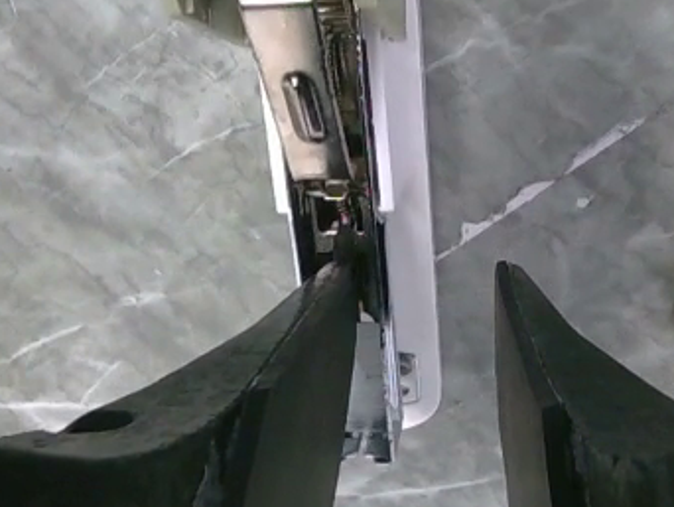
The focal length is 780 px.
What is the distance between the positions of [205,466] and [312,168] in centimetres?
6.7

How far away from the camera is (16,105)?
0.573 feet

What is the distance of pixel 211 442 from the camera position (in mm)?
71

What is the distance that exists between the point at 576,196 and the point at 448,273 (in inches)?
1.30

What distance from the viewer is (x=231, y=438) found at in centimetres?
7.7

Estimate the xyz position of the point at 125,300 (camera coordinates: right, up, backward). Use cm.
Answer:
(-4.9, -1.1, -19.2)

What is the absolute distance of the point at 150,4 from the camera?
0.158m

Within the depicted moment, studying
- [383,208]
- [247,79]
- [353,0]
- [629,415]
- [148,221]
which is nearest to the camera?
[629,415]

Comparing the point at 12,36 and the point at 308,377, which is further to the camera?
the point at 12,36

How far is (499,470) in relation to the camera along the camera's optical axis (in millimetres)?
193

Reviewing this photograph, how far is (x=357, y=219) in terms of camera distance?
135 millimetres

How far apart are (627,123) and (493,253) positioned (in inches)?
1.58

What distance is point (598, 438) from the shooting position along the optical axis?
0.223 ft

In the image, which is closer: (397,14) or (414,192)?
(397,14)

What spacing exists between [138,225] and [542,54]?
9.7 centimetres

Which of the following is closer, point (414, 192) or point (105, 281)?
point (414, 192)

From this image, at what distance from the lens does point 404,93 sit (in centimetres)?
13.4

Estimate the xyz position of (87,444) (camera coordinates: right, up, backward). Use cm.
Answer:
(-2.0, -1.5, -6.8)

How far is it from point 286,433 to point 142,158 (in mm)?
96

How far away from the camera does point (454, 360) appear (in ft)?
0.594

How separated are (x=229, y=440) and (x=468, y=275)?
10.3 cm

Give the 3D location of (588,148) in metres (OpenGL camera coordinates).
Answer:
(0.051, 0.021, -0.152)

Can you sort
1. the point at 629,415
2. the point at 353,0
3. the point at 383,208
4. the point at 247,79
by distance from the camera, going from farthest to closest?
the point at 247,79 > the point at 383,208 > the point at 353,0 > the point at 629,415
